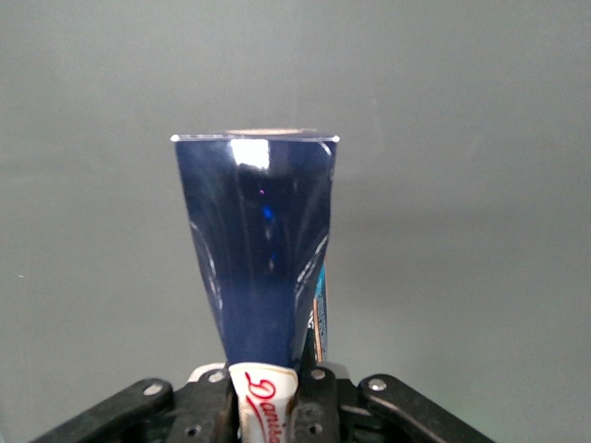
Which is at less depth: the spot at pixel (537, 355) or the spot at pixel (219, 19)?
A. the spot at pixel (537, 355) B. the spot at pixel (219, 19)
B
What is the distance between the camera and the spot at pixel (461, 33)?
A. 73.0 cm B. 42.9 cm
B
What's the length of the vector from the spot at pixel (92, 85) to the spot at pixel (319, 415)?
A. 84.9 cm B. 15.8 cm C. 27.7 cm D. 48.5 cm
D
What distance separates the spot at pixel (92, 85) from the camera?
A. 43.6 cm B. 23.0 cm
A
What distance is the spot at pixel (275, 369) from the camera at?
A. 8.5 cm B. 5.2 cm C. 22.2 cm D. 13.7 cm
A
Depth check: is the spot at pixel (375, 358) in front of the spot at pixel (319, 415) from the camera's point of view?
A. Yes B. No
B
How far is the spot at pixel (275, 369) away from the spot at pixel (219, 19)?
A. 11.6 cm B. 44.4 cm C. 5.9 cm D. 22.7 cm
B
